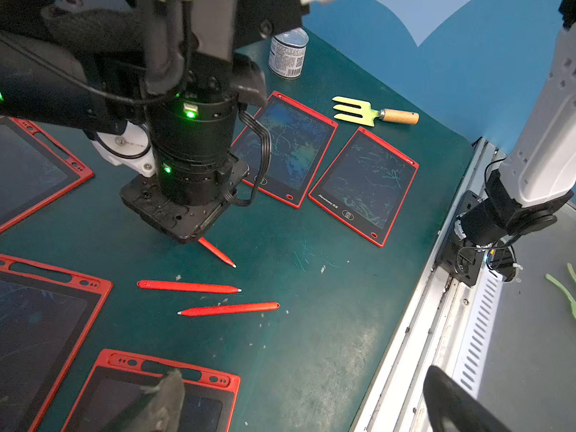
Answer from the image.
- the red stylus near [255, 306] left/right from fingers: left: 0.057 metres
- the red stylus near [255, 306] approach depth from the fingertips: 0.165 metres
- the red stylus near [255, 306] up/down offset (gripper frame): down: 0.118 metres
